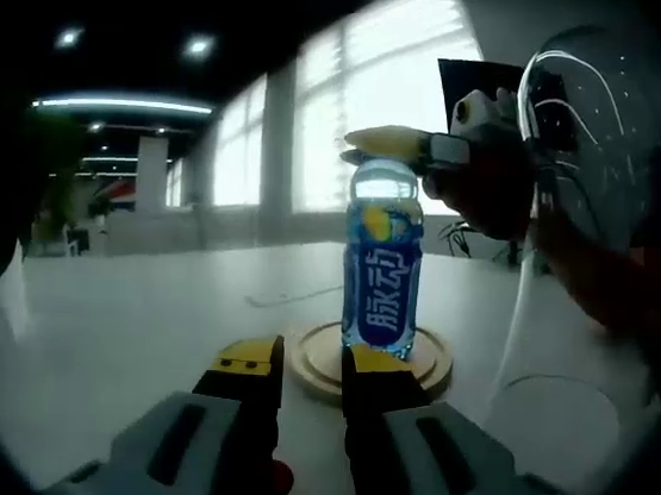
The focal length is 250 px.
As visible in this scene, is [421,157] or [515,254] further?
[515,254]

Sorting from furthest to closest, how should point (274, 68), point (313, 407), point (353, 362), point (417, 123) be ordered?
point (274, 68), point (417, 123), point (313, 407), point (353, 362)

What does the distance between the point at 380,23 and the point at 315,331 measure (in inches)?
90.75

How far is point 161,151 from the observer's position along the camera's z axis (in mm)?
3946

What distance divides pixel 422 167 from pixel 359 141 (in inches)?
2.37

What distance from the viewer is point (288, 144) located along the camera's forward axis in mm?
2370

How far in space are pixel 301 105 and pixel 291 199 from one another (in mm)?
963

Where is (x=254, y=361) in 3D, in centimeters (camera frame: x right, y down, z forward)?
(-2.8, 4.2, 8.4)

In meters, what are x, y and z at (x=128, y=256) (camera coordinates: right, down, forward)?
(-0.772, 0.048, 0.738)

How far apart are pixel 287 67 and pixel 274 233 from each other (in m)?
1.943

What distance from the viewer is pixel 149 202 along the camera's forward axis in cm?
387.1

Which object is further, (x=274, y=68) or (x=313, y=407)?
(x=274, y=68)

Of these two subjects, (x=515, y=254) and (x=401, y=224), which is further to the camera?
(x=515, y=254)

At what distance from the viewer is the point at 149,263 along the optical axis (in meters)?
0.669

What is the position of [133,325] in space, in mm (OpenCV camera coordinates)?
(-278, 117, 267)

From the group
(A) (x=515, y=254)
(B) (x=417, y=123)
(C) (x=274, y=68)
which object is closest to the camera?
(A) (x=515, y=254)

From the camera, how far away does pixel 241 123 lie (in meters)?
3.148

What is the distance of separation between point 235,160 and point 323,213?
200.6 cm

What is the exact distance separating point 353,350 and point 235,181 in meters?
3.572

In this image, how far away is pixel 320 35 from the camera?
192.2cm

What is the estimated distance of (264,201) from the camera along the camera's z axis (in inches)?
105.92

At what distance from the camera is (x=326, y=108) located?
1.977m

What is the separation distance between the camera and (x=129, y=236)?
74.7cm
